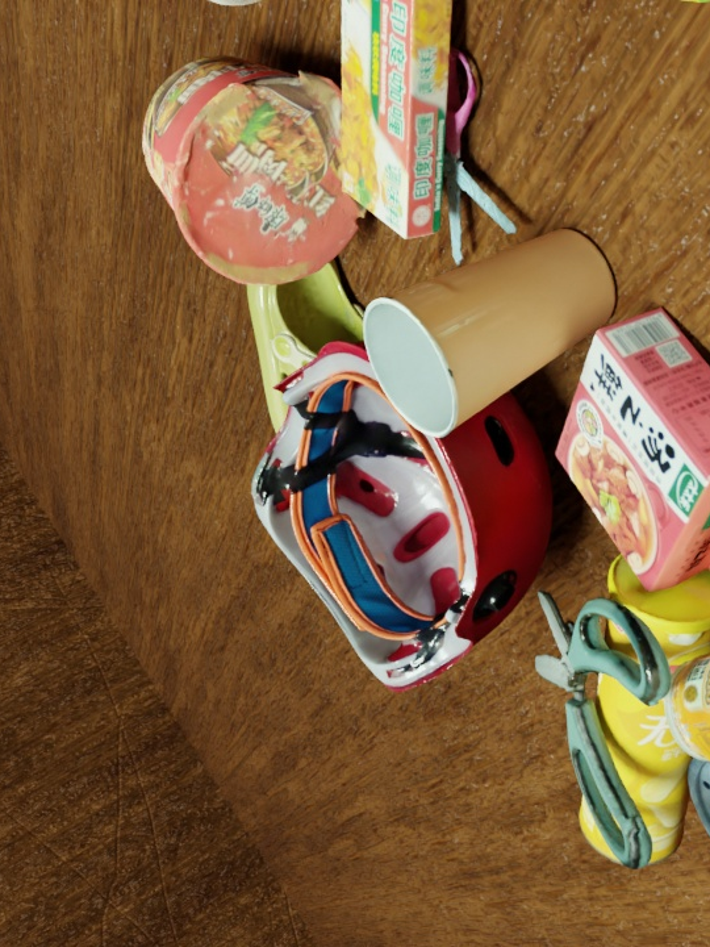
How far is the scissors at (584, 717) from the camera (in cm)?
68.8
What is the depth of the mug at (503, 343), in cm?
64.2
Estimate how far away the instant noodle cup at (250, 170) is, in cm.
79.5
